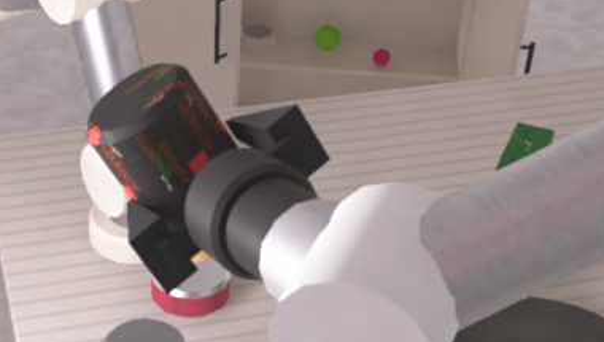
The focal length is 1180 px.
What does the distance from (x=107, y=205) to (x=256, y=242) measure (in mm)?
653

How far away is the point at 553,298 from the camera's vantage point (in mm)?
1306

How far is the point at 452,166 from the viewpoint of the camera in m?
1.517

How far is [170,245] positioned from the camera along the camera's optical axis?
2.390 ft

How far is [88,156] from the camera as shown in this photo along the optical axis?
1.275 metres

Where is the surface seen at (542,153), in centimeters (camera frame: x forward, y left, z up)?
(61.1, -12.1, 0.8)

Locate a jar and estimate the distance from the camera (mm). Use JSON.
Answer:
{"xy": [158, 137], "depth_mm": 764}

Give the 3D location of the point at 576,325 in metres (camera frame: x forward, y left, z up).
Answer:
(1.244, -0.282, -0.160)

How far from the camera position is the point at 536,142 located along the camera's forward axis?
1.251 meters

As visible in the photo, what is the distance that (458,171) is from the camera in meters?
1.509

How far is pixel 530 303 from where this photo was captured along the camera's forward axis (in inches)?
49.62

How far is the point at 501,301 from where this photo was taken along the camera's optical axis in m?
0.591
